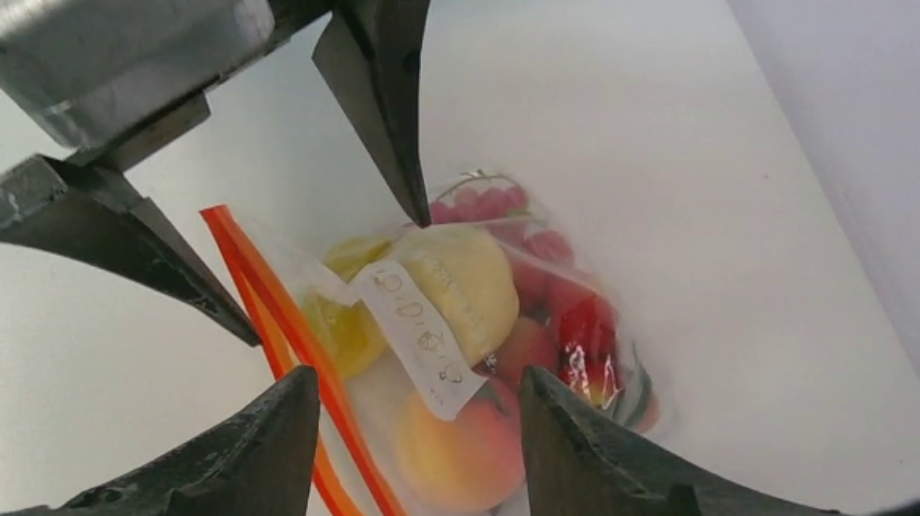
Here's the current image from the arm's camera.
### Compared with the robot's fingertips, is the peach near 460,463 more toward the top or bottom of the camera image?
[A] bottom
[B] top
A

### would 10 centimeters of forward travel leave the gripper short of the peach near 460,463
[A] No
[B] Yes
A

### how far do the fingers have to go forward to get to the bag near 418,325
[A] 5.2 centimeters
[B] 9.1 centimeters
B

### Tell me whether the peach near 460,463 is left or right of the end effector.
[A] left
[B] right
B

